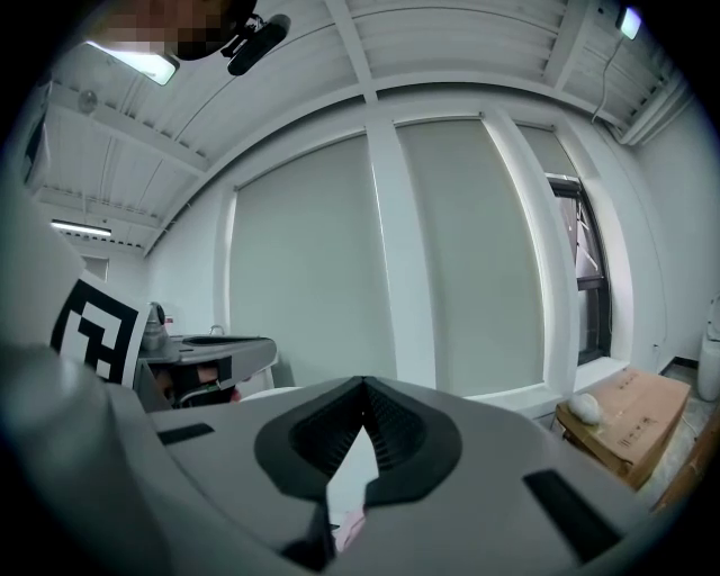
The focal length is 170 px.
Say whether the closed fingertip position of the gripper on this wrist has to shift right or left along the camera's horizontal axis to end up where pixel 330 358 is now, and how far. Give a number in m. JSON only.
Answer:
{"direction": "left", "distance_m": 0.219}

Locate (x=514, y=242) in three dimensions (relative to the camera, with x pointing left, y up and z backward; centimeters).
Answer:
(-95.6, 31.5, -83.5)

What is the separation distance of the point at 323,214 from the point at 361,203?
0.983 feet

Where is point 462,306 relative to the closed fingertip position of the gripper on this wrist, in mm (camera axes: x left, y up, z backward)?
(-599, -31, -813)

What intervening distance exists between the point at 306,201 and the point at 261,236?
52.1 cm

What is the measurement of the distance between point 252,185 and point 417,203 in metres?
1.71

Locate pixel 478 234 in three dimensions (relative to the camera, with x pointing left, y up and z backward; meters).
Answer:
(-0.717, 0.359, -0.903)

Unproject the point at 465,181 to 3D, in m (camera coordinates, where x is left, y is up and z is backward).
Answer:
(-0.691, 0.749, -0.925)

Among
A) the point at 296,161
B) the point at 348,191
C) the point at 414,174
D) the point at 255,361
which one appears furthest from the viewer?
the point at 296,161

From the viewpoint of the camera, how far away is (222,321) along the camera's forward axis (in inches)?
53.02

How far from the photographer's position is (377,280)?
3.480 ft

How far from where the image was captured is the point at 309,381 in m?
1.15

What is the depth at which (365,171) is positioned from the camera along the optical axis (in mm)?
1119

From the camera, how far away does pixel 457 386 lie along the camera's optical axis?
899 millimetres

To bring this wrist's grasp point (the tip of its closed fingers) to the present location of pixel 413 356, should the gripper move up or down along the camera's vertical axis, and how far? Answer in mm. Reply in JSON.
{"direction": "down", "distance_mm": 280}

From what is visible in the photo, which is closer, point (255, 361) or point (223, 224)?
point (255, 361)

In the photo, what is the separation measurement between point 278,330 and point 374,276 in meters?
0.86

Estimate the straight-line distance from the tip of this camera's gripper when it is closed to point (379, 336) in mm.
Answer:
967

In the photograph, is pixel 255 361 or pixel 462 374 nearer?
pixel 255 361

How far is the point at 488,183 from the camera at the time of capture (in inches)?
34.61

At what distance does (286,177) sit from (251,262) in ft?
2.82

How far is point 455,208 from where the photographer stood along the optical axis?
3.100ft

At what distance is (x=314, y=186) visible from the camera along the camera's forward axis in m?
1.23

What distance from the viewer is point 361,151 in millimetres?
1136

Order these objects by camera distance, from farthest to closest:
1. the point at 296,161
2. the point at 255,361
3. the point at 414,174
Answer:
1. the point at 296,161
2. the point at 414,174
3. the point at 255,361

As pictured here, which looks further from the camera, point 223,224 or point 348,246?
point 223,224

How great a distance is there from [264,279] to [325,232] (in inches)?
25.84
